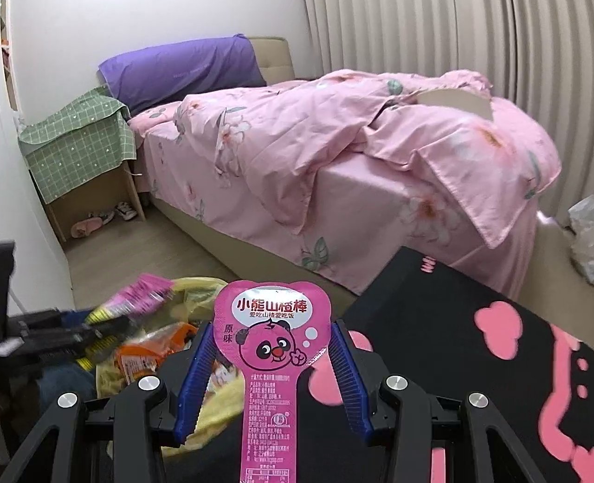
Seen from the camera, the spot at (x=187, y=37) lies at a depth of 1.616 m.
The spot at (x=244, y=158) lies at roughly 0.545 m from the camera.
Relative to the camera, the spot at (x=243, y=37) sits at a depth of 1.833 m.
Between the spot at (x=441, y=383) and the spot at (x=371, y=453), the lens is nearest to the spot at (x=371, y=453).
The camera sees the spot at (x=289, y=278) at a depth of 0.794 m.
